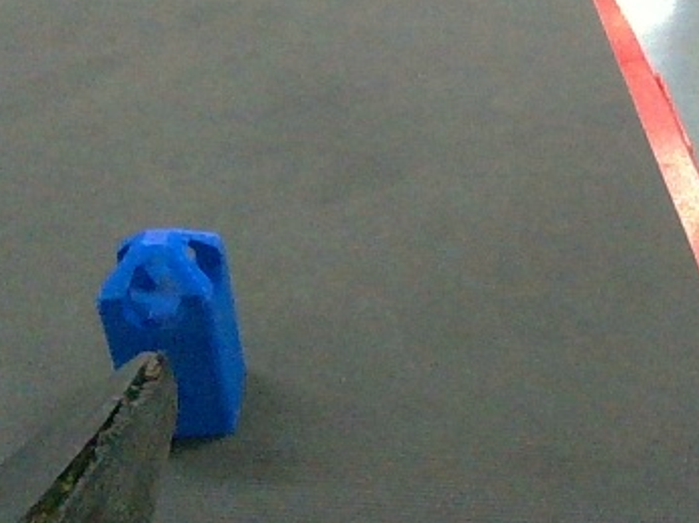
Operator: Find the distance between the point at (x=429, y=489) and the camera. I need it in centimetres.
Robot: Measured from the camera, the point at (x=429, y=489) is 34.4 centimetres away.
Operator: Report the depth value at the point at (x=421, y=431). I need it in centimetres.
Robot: The distance from the camera to the point at (x=421, y=431) is 37.1 centimetres.
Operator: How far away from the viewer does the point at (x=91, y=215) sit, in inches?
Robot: Looking through the camera, the point at (x=91, y=215) is about 21.3 inches away.
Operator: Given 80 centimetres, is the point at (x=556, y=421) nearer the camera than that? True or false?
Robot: True
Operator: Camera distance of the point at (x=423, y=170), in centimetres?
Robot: The range from the camera to the point at (x=423, y=170) is 58.1 centimetres.
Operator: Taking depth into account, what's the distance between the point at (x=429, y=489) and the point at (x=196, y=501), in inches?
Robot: As the crow flies, the point at (x=429, y=489) to the point at (x=196, y=501) is 3.8 inches.
